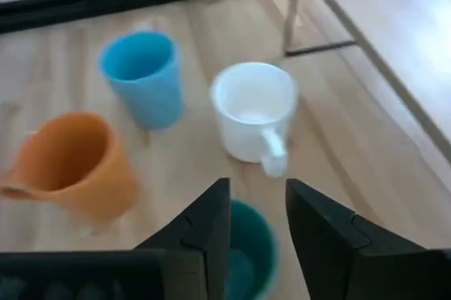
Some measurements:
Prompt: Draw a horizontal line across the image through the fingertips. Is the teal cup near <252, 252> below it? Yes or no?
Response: Yes.

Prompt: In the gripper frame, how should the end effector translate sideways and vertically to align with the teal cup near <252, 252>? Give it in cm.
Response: Right 0.1 centimetres and down 11.7 centimetres.

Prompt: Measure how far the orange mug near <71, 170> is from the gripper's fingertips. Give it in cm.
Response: 26.8 centimetres.

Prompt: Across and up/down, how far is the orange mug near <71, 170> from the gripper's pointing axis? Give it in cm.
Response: Left 18.9 centimetres and down 7.7 centimetres.

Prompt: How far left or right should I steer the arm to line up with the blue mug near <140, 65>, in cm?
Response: Left 13.8 centimetres.

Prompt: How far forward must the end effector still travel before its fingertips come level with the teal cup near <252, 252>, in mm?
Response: 97 millimetres.

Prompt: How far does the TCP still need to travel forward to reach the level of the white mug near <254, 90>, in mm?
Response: 227 millimetres.

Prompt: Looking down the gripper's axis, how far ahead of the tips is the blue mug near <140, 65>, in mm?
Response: 279 millimetres.

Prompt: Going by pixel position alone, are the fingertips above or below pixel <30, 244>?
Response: Above.

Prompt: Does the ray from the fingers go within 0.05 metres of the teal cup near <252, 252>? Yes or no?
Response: No.

